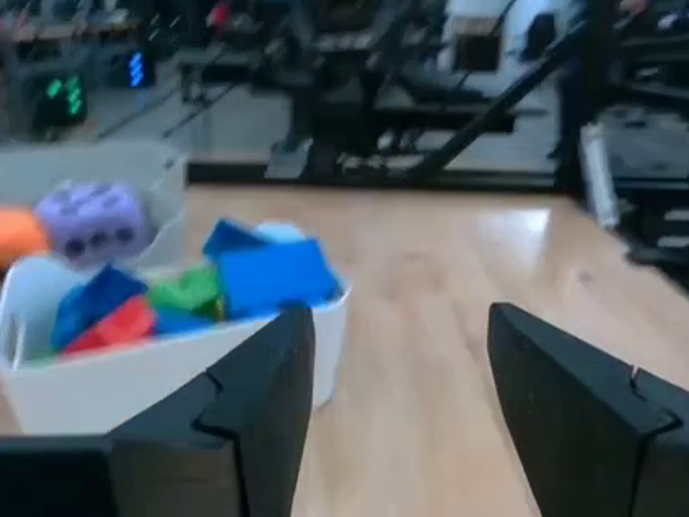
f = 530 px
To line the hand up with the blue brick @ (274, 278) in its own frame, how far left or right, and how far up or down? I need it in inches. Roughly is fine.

left 2 and down 3

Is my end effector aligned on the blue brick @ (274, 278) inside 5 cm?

No

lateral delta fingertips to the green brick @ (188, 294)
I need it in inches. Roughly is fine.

left 5

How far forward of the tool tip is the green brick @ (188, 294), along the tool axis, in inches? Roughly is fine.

8

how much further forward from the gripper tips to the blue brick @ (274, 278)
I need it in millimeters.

192

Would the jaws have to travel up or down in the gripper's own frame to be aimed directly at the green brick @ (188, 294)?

down

